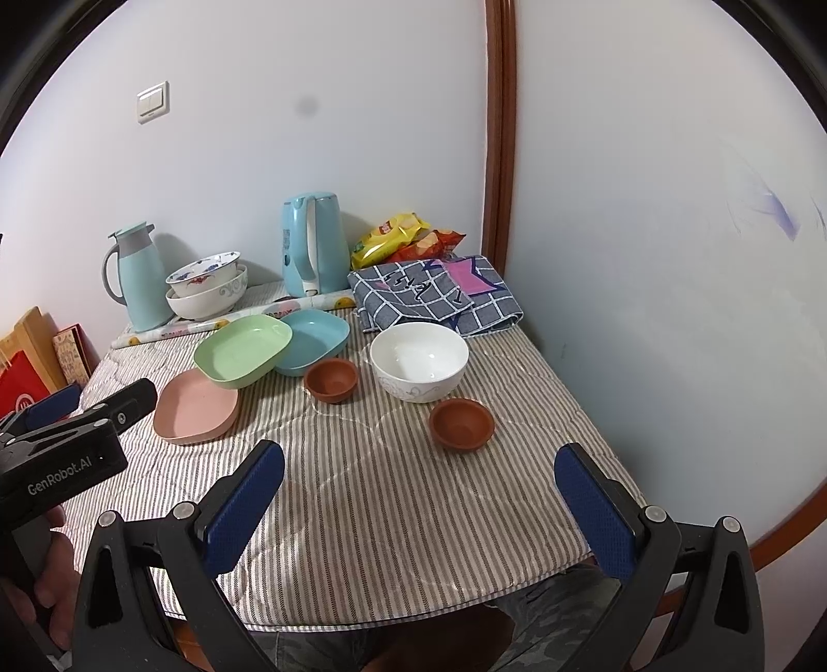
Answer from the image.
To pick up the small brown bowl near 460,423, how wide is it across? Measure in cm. 7 cm.
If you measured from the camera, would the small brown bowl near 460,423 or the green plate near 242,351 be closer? The small brown bowl.
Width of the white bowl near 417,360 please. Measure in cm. 12 cm.
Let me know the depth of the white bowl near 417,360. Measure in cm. 44 cm.
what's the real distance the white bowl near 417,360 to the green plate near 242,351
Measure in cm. 26 cm.
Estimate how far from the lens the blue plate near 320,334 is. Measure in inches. 20 in.
